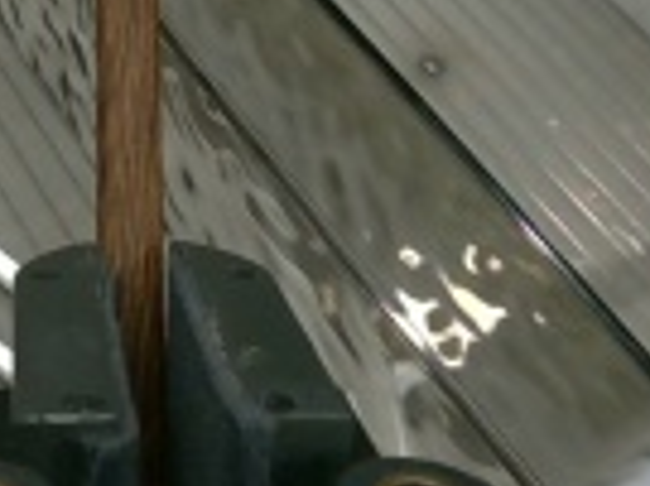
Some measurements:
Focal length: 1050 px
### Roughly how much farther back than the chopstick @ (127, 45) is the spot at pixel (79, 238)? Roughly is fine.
18cm.

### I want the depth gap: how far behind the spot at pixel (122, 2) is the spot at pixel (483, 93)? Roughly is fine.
25cm.

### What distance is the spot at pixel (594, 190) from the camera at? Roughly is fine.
34cm.

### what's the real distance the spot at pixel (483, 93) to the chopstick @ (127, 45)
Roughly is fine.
26cm.

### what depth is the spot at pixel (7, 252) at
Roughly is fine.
27cm.

